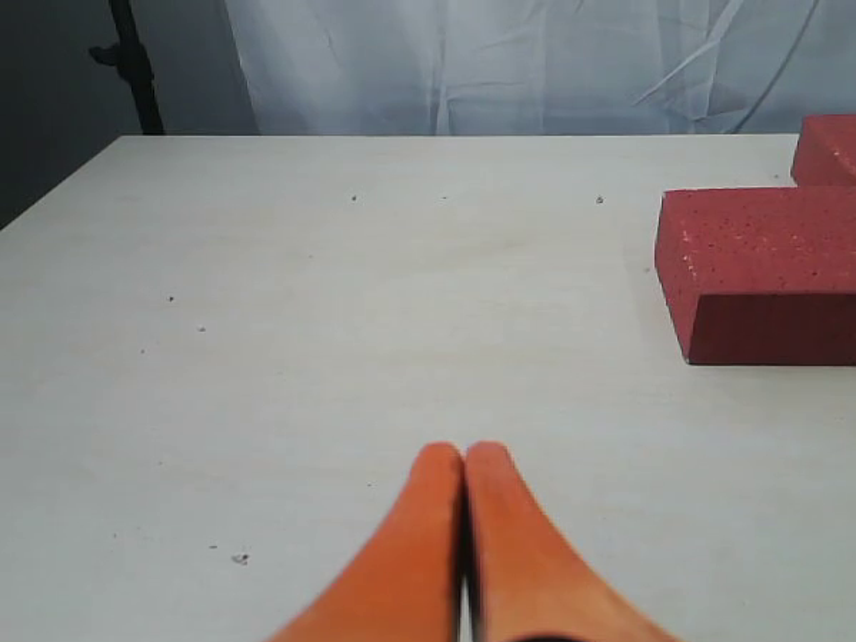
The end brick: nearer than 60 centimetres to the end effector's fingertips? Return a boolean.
True
